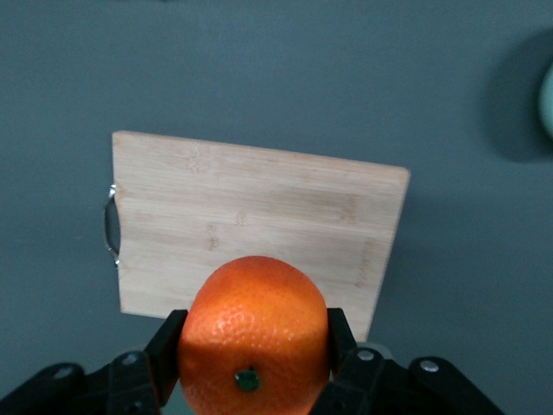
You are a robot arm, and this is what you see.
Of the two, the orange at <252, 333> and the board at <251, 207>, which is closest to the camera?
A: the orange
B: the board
A
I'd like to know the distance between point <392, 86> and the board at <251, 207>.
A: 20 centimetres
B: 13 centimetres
A
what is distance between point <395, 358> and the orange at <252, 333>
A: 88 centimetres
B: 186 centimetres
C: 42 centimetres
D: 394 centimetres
C
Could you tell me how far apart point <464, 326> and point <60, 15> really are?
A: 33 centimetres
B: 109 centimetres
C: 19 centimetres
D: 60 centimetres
D
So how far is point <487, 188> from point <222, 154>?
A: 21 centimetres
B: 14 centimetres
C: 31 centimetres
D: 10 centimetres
C
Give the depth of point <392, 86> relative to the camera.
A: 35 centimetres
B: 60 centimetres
A
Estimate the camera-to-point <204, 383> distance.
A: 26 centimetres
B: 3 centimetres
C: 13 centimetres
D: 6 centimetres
C
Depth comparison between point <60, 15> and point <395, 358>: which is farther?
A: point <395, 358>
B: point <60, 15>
A
